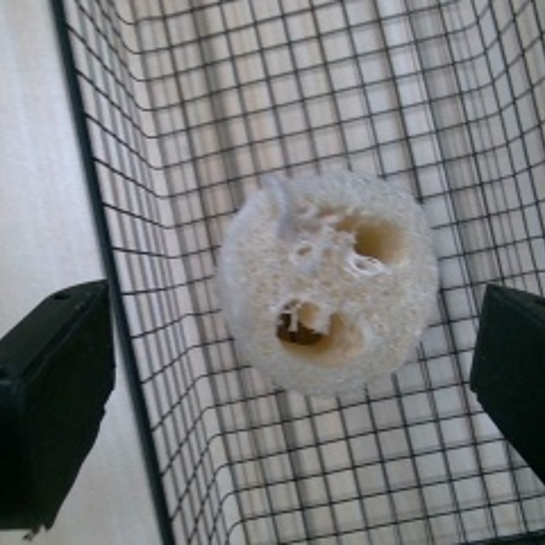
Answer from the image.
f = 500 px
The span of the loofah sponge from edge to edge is 2.3 inches.
